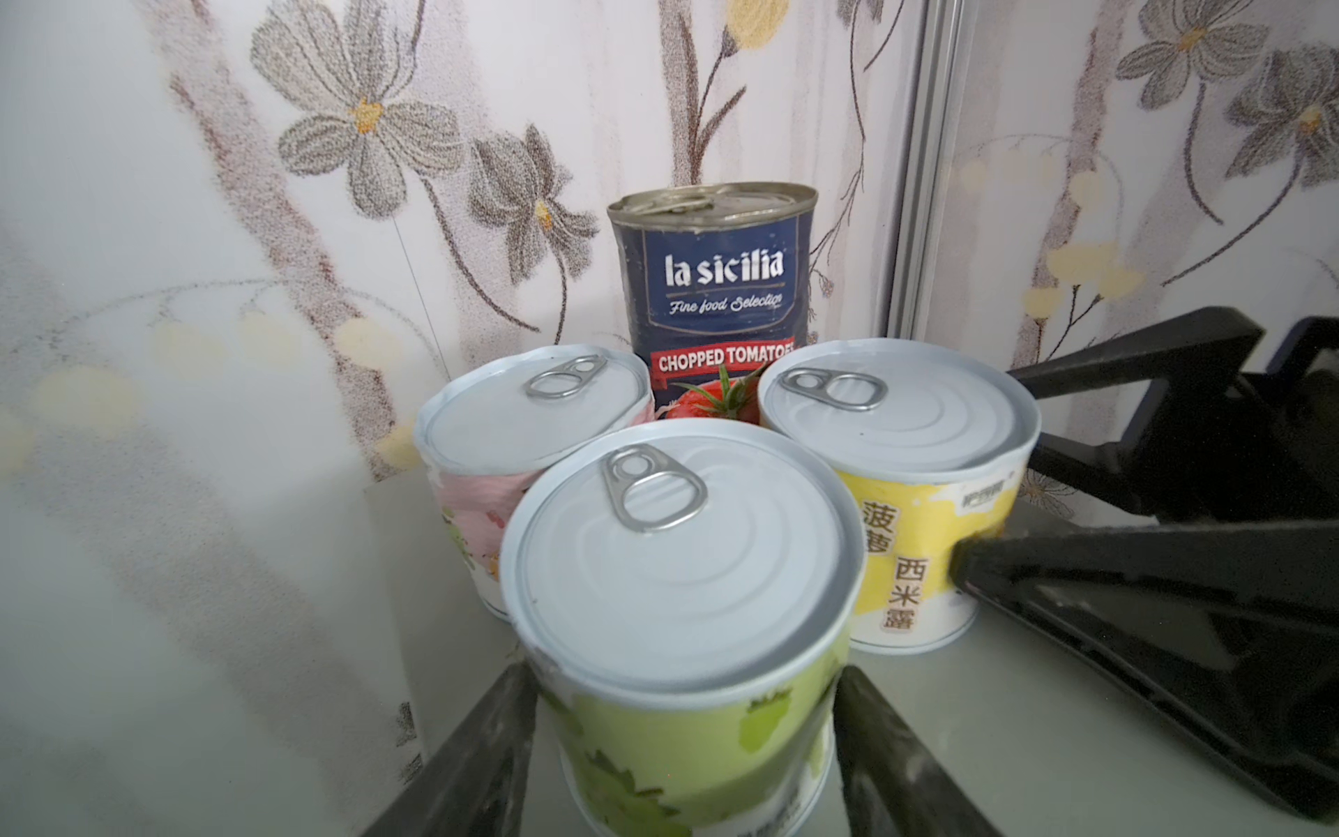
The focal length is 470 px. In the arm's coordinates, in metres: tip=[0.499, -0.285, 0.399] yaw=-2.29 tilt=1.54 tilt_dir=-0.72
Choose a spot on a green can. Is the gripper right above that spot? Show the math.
Green can: at (681, 579)
Going straight down, the gripper lands at: (680, 683)
Gap right in the image ~ 0.002 m
Gap up in the image ~ 0.005 m
Image right, in the arm's axes = (cos(yaw), sin(yaw)) = (cos(-2.29), sin(-2.29)) = (-0.659, -0.752)
Image up, in the arm's axes = (-sin(yaw), cos(yaw)) = (0.752, -0.659)
Move = gap right * image right + gap up * image up = 0.002 * (-0.659, -0.752) + 0.005 * (0.752, -0.659) = (0.002, -0.005) m
Target = tip + move = (0.499, -0.285) + (0.002, -0.005) = (0.501, -0.290) m
Distance to move = sqrt(0.002**2 + (-0.005)**2) = 0.005 m
Lined up (within 0.02 m)? 0.005 < 0.02, so yes
